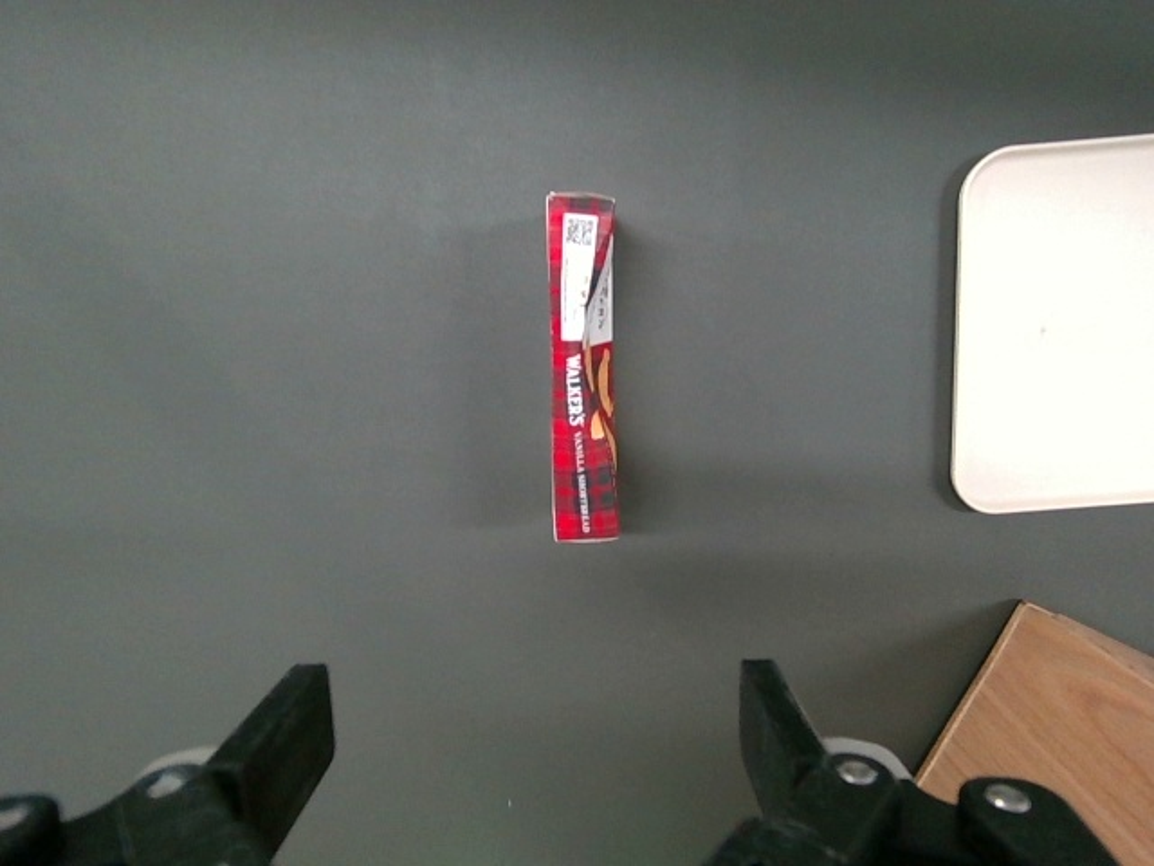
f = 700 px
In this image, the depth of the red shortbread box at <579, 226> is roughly 39 centimetres.
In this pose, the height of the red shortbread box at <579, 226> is 11 centimetres.
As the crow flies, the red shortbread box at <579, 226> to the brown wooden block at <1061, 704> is 46 centimetres.
